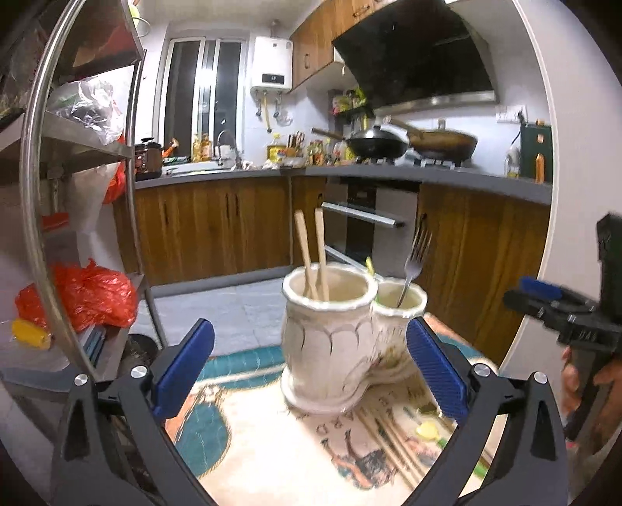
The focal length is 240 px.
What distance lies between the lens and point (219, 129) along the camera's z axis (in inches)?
71.97

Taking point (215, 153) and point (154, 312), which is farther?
point (215, 153)

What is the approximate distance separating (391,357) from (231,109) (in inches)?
89.77

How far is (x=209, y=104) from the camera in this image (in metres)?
1.71

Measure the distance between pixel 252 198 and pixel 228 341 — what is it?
89.9cm

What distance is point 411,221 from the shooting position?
71.1cm

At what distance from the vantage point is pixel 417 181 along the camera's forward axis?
2.097 ft

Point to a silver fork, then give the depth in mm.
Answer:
(414, 265), 286 mm

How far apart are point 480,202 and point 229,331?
3.965ft

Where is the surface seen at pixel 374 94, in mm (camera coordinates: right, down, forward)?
(427, -1030, 1247)

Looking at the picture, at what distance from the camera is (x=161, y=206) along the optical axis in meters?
1.26

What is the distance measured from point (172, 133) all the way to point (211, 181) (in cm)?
89.6

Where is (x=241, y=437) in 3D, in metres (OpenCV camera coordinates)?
(-0.069, 0.191, 0.191)

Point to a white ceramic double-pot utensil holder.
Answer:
(334,343)

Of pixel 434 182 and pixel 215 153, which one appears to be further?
pixel 215 153

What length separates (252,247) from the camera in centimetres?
160.6

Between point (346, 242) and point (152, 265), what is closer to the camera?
point (346, 242)

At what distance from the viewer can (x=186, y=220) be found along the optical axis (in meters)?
1.35

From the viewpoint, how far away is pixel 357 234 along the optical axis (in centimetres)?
99.3
